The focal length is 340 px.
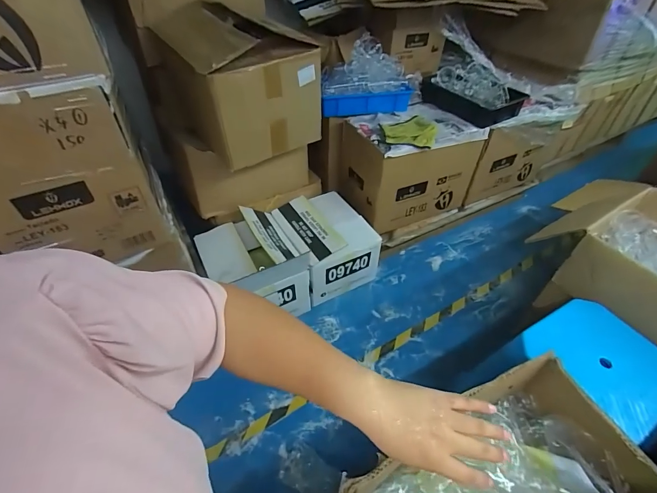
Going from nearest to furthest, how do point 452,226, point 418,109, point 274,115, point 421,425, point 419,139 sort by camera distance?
1. point 421,425
2. point 274,115
3. point 419,139
4. point 418,109
5. point 452,226

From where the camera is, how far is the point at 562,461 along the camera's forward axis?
1.917 ft

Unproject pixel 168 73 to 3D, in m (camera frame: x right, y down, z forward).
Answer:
(-0.576, -0.622, 1.235)

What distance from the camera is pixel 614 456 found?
525mm

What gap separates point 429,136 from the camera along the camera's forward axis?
1.35 metres

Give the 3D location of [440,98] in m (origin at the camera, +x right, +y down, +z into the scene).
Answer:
(0.519, -0.681, 1.583)

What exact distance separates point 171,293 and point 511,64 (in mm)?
2449

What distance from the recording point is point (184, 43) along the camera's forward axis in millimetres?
1084

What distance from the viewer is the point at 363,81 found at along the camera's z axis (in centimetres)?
148.2

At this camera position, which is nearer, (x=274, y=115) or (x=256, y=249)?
(x=274, y=115)

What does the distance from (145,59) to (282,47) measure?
59.4 centimetres

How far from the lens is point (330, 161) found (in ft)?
5.22

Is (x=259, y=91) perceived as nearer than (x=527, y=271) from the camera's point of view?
Yes

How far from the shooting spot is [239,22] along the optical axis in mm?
1095

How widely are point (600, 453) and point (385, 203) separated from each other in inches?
42.32

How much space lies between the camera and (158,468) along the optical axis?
0.24 meters

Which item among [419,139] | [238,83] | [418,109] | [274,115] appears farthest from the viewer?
[418,109]

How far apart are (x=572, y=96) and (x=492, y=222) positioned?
0.71 metres

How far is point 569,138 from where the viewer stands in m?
2.11

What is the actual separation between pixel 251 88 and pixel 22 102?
0.55m

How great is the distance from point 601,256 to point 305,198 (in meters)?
1.09

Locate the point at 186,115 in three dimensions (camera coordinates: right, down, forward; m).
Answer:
(-0.519, -0.478, 1.254)

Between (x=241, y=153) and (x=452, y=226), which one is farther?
(x=452, y=226)
